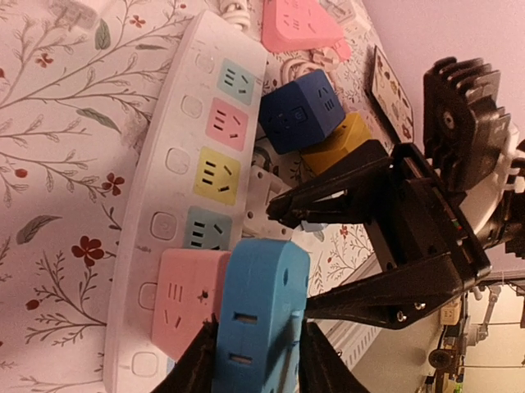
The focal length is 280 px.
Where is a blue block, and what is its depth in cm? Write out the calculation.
Position in the image: (299, 114)
Endpoints: (285, 84), (315, 144)
Span in pixels = sqrt((315 - 285)^2 + (144 - 84)^2) = 67 px
Real span ≈ 5.8 cm
Depth = focal length * real span / span in pixels = 280 * 5.8 / 67 = 24.2 cm
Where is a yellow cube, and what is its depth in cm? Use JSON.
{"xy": [353, 131], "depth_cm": 26.5}
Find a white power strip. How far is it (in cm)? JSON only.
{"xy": [186, 204], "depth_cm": 16.7}
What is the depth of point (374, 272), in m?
0.382
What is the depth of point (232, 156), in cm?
19.8
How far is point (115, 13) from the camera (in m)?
0.175
